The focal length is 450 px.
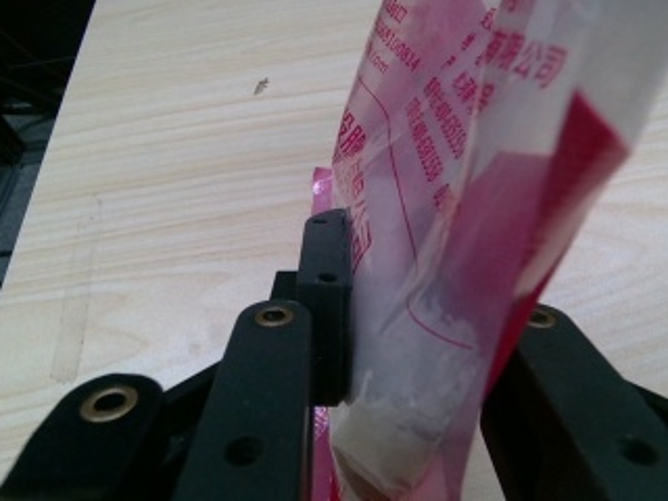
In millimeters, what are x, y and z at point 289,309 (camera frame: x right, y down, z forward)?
(-8, 10, 78)

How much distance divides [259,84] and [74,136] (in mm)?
97

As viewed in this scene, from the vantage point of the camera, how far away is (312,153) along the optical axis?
0.677 feet

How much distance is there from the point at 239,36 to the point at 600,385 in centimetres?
28.0

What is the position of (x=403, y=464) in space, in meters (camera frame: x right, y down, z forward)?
(0.011, 0.032, 0.068)

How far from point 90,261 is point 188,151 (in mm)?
68

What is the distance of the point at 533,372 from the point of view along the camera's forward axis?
6.3cm

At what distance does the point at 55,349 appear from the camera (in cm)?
15.4

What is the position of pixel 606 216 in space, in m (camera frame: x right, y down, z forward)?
(0.106, -0.013, 0.172)

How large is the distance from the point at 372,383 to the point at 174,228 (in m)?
0.134

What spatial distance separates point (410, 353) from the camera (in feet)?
0.221

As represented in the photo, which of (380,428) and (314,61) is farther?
(314,61)

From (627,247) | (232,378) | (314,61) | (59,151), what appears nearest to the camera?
(232,378)

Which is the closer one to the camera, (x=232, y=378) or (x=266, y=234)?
(x=232, y=378)

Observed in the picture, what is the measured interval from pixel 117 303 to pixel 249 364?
0.118 meters

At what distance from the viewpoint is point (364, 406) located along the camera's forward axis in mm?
75

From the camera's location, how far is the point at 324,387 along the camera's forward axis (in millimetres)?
84

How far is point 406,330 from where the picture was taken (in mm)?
69

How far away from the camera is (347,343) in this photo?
0.085 m

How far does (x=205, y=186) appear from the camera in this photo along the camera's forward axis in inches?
7.80

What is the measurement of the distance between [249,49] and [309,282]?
226mm

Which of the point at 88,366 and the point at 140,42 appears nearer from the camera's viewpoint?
the point at 88,366

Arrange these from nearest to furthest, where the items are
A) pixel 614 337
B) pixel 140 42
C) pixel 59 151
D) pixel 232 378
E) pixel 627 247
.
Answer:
pixel 232 378
pixel 614 337
pixel 627 247
pixel 59 151
pixel 140 42
